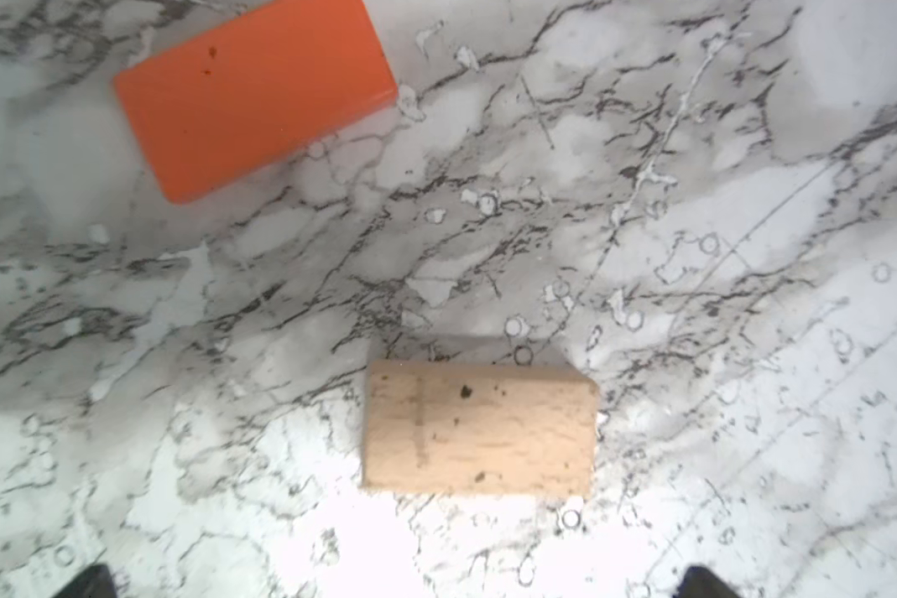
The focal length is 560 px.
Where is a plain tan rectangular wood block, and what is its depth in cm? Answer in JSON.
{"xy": [466, 429], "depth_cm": 14.2}
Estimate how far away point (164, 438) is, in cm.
15.1
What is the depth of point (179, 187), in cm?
13.1
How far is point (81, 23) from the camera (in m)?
0.140
